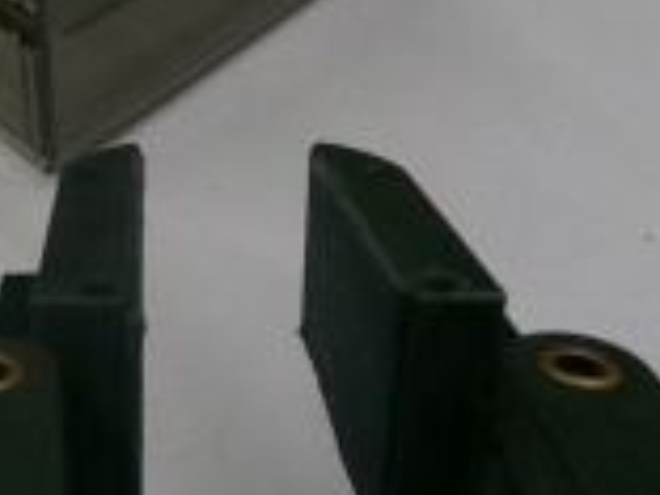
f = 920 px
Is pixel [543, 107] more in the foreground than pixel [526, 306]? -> no
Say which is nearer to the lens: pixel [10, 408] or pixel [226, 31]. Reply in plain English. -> It looks like pixel [10, 408] is nearer.
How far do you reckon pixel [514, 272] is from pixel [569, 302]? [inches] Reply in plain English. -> Close to 0.4 inches.
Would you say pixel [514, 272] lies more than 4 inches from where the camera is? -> yes
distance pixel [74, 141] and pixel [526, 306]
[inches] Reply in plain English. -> About 3.6 inches.
